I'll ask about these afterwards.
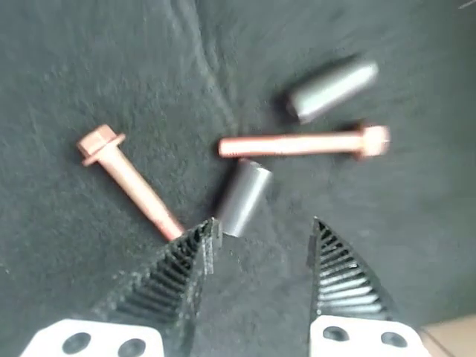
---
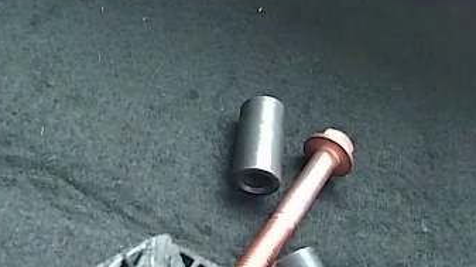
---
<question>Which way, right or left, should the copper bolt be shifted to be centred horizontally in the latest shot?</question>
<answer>left</answer>
